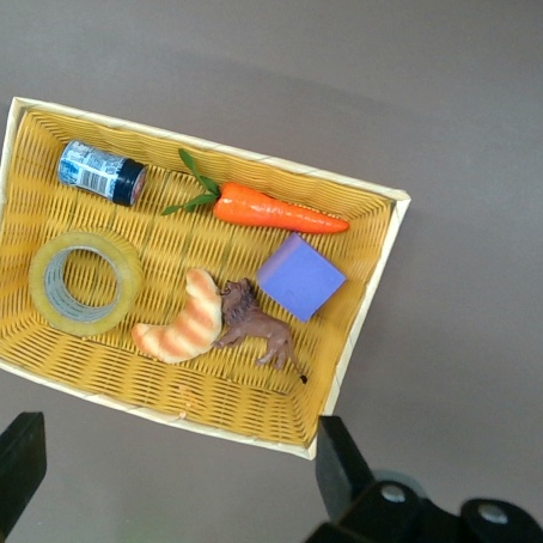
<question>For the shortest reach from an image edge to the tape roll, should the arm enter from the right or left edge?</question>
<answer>left</answer>
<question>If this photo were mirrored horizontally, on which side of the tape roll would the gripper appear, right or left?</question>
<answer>left</answer>
